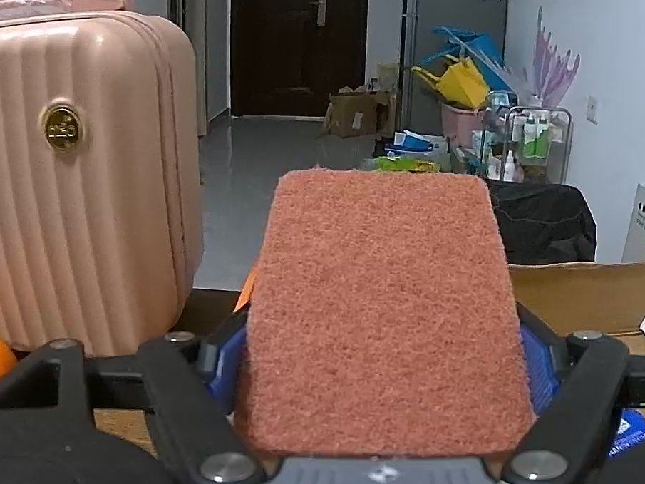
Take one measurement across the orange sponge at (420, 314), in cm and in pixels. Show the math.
Real span ≈ 6.5 cm
Edges: (250, 310), (516, 317)
Span in pixels = √((516 - 250)² + (317 - 310)²) = 266 px
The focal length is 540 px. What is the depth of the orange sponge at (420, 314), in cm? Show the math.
Distance from the camera = focal length · real span / span in pixels = 540 · 6.5 / 266 = 13.2 cm
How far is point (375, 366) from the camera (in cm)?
11.5
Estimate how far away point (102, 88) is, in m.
0.26
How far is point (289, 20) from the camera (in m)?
4.42
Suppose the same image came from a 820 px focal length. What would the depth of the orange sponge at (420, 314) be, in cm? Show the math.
Distance from the camera = focal length · real span / span in pixels = 820 · 6.5 / 266 = 20.0 cm
